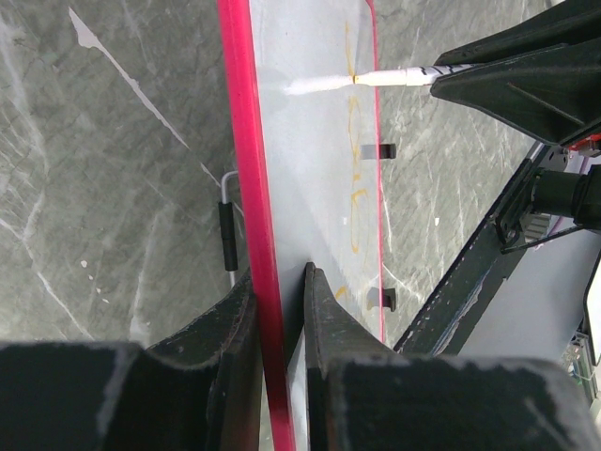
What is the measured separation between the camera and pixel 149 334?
11.46 inches

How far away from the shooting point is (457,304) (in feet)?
1.755

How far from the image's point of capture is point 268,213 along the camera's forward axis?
0.349 feet

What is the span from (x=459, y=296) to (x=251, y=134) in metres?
0.502

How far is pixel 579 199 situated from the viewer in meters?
0.529

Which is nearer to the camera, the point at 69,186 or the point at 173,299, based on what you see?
the point at 69,186

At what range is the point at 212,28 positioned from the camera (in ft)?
0.903

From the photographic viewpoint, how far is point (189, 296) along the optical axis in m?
0.304

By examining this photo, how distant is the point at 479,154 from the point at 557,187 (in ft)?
0.490

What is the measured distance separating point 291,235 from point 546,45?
17.3 centimetres

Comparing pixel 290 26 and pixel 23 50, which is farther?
pixel 23 50

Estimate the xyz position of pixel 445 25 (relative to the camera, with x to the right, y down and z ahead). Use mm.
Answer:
(150, -207, 416)

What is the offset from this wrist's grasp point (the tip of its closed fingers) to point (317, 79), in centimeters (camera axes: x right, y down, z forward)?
(1.1, -7.7, 1.4)

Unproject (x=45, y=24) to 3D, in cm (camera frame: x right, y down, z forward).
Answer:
(-13.9, -10.9, 22.1)

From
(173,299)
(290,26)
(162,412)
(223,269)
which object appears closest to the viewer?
(162,412)

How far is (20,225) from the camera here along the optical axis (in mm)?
232

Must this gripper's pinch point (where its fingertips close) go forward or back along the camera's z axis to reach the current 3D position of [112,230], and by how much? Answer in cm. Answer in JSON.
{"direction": "forward", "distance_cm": 11.3}

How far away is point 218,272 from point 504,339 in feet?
1.744

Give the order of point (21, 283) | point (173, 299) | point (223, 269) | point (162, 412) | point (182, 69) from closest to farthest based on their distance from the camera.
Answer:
point (162, 412) → point (21, 283) → point (182, 69) → point (173, 299) → point (223, 269)

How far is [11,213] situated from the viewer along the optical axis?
8.99 inches

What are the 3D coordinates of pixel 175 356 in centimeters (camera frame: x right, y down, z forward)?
(-2.1, 2.2, 6.9)

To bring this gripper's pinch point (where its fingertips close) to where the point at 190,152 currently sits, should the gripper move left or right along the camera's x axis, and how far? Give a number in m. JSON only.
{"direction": "left", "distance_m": 0.072}

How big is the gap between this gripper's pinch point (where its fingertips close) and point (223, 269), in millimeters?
178

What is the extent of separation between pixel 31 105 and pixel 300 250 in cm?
18.9

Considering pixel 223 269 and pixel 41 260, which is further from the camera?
pixel 223 269

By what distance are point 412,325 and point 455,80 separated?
341 mm

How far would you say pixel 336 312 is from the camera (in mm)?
97
